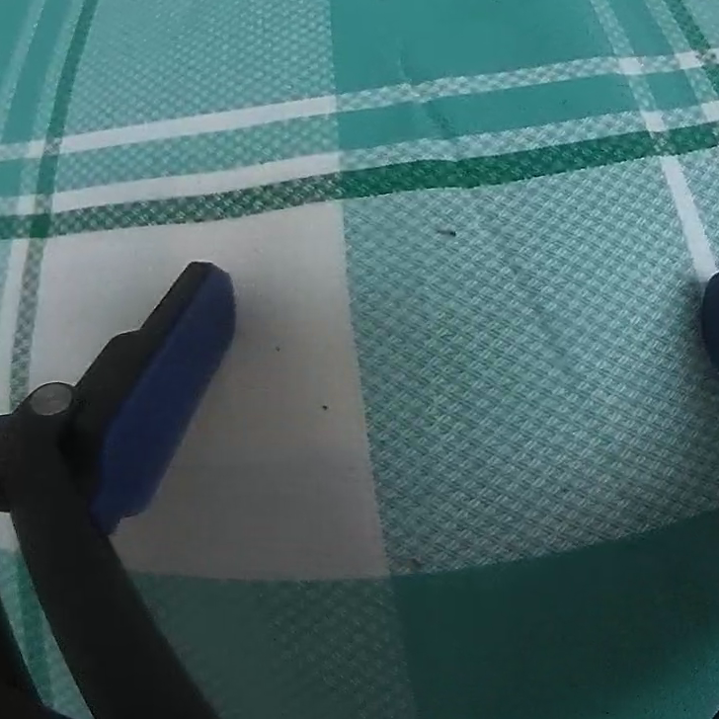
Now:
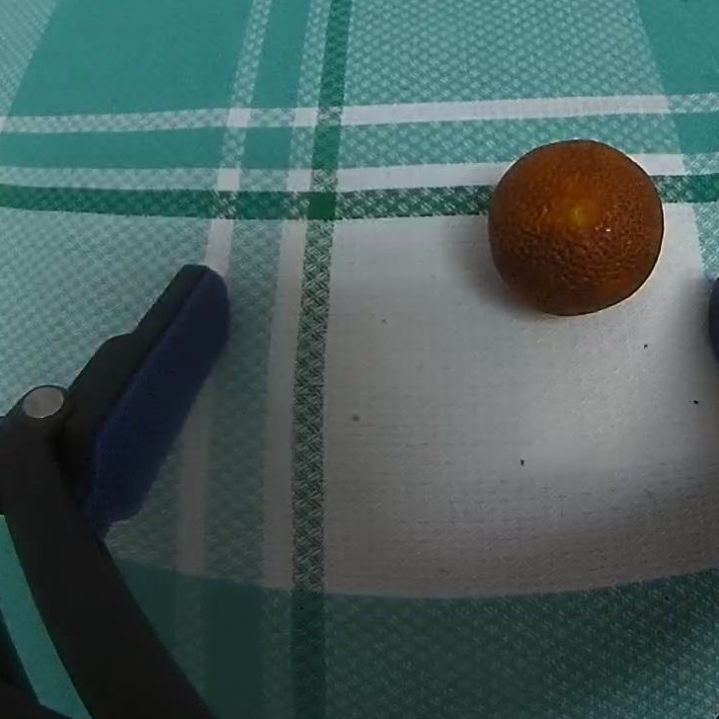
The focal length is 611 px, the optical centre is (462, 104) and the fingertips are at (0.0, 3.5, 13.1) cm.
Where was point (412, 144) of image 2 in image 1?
[105, 166]
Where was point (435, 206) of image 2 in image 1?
[116, 220]
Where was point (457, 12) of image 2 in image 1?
[164, 38]
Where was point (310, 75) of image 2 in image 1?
[43, 111]
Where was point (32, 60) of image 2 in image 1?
out of view
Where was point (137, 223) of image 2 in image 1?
out of view
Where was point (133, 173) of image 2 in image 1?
out of view
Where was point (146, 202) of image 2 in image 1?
out of view
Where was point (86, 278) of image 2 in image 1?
out of view
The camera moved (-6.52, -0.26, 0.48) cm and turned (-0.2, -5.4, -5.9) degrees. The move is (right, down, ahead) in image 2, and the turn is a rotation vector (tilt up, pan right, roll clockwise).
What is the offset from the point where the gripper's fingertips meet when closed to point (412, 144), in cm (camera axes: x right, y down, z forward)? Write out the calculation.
Match in image 1: (105, 166)
Lens distortion: too large to triangulate
Estimated depth: about 13.5 cm
Right of the camera = (x - centre x) * depth / focal length = (412 - 462) * 13.5 / 611 = -1.1 cm
Down from the camera = (y - centre y) * depth / focal length = (144 - 104) * 13.5 / 611 = 0.9 cm
From the fingertips = (right, down, depth) - fingertips = (-1.1, 0.9, 13.5) - (0.0, 3.5, 13.1) = (-1.1, -2.6, 0.4) cm
If I closed now, would that point be between the fingertips? no
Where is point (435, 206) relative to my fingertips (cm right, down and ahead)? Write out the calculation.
Match in image 1: (116, 220)
Lens distortion: too large to triangulate
Estimated depth: about 12.6 cm
Right of the camera = (x - centre x) * depth / focal length = (435 - 462) * 12.6 / 611 = -0.6 cm
Down from the camera = (y - centre y) * depth / focal length = (206 - 104) * 12.6 / 611 = 2.1 cm
From the fingertips = (right, down, depth) - fingertips = (-0.6, 2.1, 12.6) - (0.0, 3.5, 13.1) = (-0.6, -1.4, -0.5) cm
If I closed now, would that point be between the fingertips? maybe
